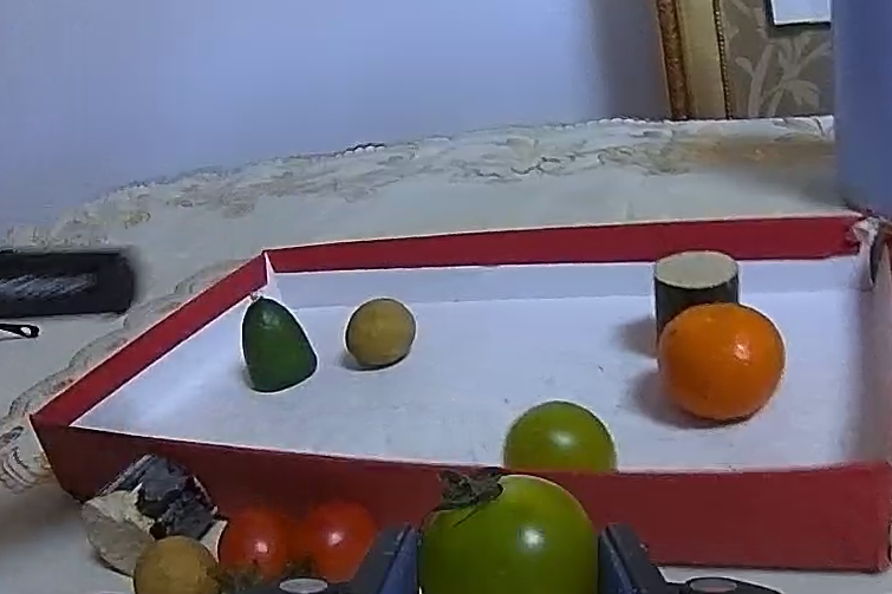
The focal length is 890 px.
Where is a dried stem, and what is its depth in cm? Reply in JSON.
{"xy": [471, 490], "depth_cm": 14.2}
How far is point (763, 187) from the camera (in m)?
0.539
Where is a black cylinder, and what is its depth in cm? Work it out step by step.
Pixel: (697, 292)
Opposite edges: (653, 298), (738, 265)
Size in pixels = √((738 − 653)² + (298 − 265)²) = 91 px
Actual size ≈ 3.6 cm
Depth = focal length × actual size / size in pixels = 890 × 3.6 / 91 = 35.2 cm
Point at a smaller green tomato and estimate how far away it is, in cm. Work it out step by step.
Pixel: (559, 439)
Opposite edges: (504, 439), (611, 436)
Size in pixels = √((611 − 504)² + (439 − 436)²) = 107 px
Actual size ≈ 3.1 cm
Depth = focal length × actual size / size in pixels = 890 × 3.1 / 107 = 25.8 cm
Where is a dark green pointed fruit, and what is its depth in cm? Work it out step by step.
Pixel: (278, 347)
Opposite edges: (249, 302), (291, 387)
Size in pixels = √((291 − 249)² + (387 − 302)²) = 95 px
Actual size ≈ 4.2 cm
Depth = focal length × actual size / size in pixels = 890 × 4.2 / 95 = 39.3 cm
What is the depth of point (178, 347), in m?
0.403
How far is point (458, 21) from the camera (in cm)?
106.7
